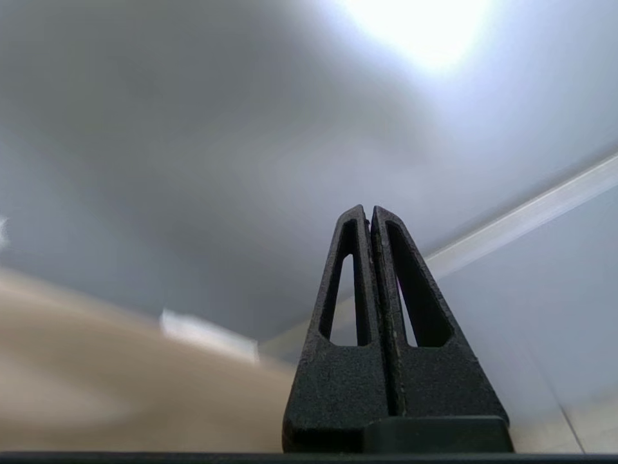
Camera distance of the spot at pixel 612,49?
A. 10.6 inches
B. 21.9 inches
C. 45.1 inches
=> A
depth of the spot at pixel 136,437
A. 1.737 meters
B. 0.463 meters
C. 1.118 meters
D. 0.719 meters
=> D
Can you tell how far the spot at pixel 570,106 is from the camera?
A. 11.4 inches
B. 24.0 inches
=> A
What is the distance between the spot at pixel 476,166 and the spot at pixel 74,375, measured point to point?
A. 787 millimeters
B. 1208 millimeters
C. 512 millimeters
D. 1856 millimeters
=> C
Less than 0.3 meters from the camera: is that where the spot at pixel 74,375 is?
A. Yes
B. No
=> B
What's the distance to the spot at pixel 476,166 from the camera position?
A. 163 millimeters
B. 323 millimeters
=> B
